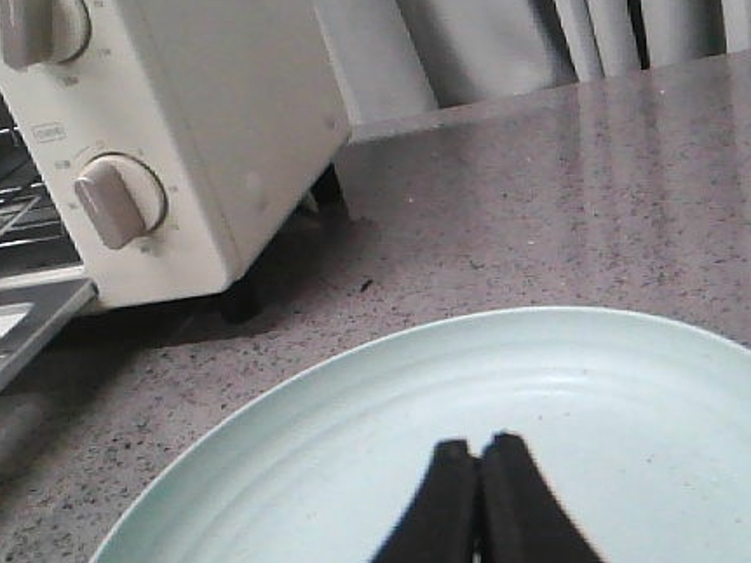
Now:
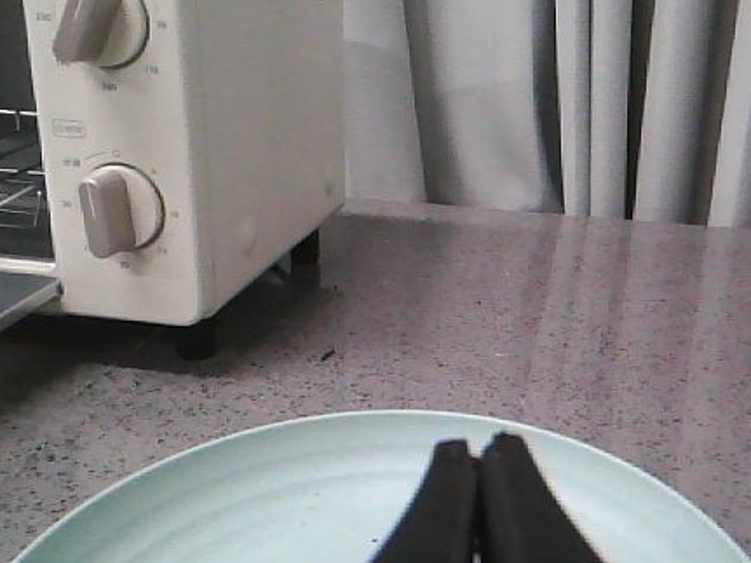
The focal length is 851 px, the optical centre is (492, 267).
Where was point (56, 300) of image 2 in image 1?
[94, 299]
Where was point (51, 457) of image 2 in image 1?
[127, 445]
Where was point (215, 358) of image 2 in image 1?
[260, 315]
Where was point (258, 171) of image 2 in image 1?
[247, 124]
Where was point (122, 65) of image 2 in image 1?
[76, 55]
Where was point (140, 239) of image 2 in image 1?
[149, 221]
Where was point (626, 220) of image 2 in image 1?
[642, 71]
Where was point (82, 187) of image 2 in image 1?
[77, 186]
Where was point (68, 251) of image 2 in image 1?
[89, 250]
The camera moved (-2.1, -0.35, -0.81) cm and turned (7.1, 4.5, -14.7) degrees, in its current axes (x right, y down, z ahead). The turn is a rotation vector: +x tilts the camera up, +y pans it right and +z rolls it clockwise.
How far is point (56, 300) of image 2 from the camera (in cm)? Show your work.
In image 1: (94, 299)
Lens distortion: small
Corrected for the turn = (94, 299) rotated by (-7.1, -4.5, 14.7) degrees = (-1, 292)
Parallax in x = -1 − 56 = -57 px
Pixels from centre = -1 − 492 = -493 px
Depth = (focal length × move right − pixels from centre × move ahead) ÷ parallax = (851 × (-2.1) − (-493) × (-0.81)) ÷ (-57) = (-1787.1 − 399.33) ÷ (-57) = -2186.43 ÷ (-57) = 38.4 cm
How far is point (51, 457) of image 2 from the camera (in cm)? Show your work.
In image 1: (127, 445)
Lens distortion: small
Corrected for the turn = (127, 445) rotated by (-7.1, -4.5, 14.7) degrees = (-16, 451)
Parallax in x = -16 − 51 = -67 px
Pixels from centre = -16 − 492 = -508 px
Depth = (focal length × move right − pixels from centre × move ahead) ÷ parallax = (851 × (-2.1) − (-508) × (-0.81)) ÷ (-67) = (-1787.1 − 411.48) ÷ (-67) = -2198.58 ÷ (-67) = 32.8 cm
